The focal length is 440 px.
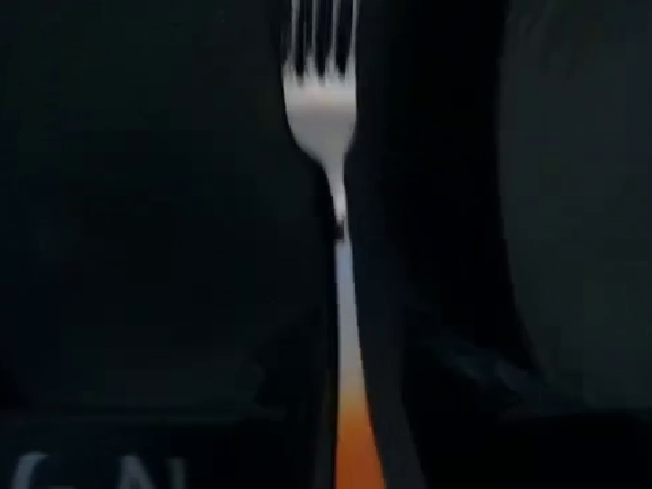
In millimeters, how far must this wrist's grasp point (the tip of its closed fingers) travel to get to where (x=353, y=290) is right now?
33

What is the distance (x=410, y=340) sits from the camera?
89 millimetres

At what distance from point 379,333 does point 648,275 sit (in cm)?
12.5

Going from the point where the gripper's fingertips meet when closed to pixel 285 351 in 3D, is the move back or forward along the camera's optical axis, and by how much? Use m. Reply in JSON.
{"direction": "back", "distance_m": 0.034}

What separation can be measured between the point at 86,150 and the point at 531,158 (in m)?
0.14

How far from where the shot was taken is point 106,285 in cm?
12.3

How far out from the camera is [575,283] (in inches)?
6.81

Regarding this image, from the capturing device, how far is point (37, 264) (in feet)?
0.38

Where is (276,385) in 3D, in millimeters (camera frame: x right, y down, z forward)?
(-7, 21, 64)

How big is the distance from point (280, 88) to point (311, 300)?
6.5cm

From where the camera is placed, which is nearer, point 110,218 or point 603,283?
point 110,218

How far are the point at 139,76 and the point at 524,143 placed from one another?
12.5 centimetres

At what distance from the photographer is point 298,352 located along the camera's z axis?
75 mm

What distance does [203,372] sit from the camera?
0.439ft

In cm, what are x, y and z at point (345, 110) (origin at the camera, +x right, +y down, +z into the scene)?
(0.6, -4.1, 13.5)

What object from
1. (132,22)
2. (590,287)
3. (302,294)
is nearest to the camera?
(132,22)

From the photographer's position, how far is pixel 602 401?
18.8cm

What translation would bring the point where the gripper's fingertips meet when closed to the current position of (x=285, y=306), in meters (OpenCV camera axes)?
(-0.022, -0.001, 0.028)

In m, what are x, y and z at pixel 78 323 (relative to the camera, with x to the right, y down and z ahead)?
(-0.070, 0.022, 0.123)

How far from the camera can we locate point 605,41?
156 millimetres

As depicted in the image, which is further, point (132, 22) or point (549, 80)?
point (549, 80)

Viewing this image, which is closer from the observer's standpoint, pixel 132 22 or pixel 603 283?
pixel 132 22

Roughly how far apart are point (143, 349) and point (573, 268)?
157mm

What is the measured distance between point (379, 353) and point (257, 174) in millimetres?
71

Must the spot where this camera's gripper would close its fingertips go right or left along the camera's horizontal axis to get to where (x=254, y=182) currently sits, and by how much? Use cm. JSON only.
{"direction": "left", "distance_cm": 3.1}

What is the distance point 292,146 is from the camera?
13.2cm

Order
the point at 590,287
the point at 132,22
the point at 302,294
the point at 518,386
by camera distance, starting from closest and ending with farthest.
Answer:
1. the point at 518,386
2. the point at 132,22
3. the point at 302,294
4. the point at 590,287
